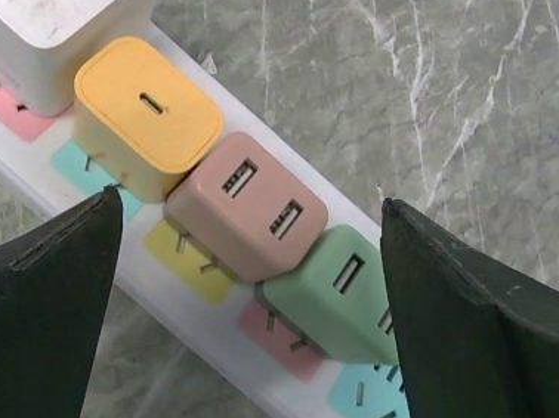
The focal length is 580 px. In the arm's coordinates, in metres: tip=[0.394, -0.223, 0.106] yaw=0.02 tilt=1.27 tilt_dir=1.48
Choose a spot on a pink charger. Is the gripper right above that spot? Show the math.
Pink charger: pixel (247, 209)
Spot straight below the gripper: (233, 221)
Gap right in the picture ~ 0.003 m
Gap up in the picture ~ 0.004 m
Picture right, in the arm's axes = (cos(yaw), sin(yaw)) = (cos(0.02), sin(0.02)) = (1.000, 0.020)
Picture up, in the arm's axes = (-sin(yaw), cos(yaw)) = (-0.020, 1.000)
Move = gap right * picture right + gap up * picture up = 0.003 * (1.000, 0.020) + 0.004 * (-0.020, 1.000) = (0.003, 0.004) m
New position = tip + move = (0.394, -0.223) + (0.003, 0.004) = (0.397, -0.219) m
Distance to move = sqrt(0.003**2 + 0.004**2) = 0.005 m
Lined up (within 0.02 m)? 0.005 < 0.02, so yes
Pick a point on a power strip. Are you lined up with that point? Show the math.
Power strip: pixel (345, 409)
Spot straight below the gripper: (233, 221)
Gap right in the picture ~ 0.055 m
Gap up in the picture ~ -0.052 m
Picture right, in the arm's axes = (cos(yaw), sin(yaw)) = (cos(0.02), sin(0.02)) = (1.000, 0.020)
Picture up, in the arm's axes = (-sin(yaw), cos(yaw)) = (-0.020, 1.000)
Move = gap right * picture right + gap up * picture up = 0.055 * (1.000, 0.020) + (-0.052) * (-0.020, 1.000) = (0.056, -0.051) m
New position = tip + move = (0.394, -0.223) + (0.056, -0.051) = (0.450, -0.274) m
Distance to move = sqrt(0.056**2 + (-0.051)**2) = 0.076 m
Lined up (within 0.02 m)? 0.076 >= 0.02, so no
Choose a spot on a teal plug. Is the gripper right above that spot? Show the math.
Teal plug: pixel (331, 297)
Spot straight below the gripper: (233, 221)
Gap right in the picture ~ 0.030 m
Gap up in the picture ~ -0.020 m
Picture right, in the arm's axes = (cos(yaw), sin(yaw)) = (cos(0.02), sin(0.02)) = (1.000, 0.020)
Picture up, in the arm's axes = (-sin(yaw), cos(yaw)) = (-0.020, 1.000)
Move = gap right * picture right + gap up * picture up = 0.030 * (1.000, 0.020) + (-0.020) * (-0.020, 1.000) = (0.030, -0.019) m
New position = tip + move = (0.394, -0.223) + (0.030, -0.019) = (0.424, -0.242) m
Distance to move = sqrt(0.030**2 + (-0.019)**2) = 0.036 m
Lined up (within 0.02 m)? 0.036 >= 0.02, so no
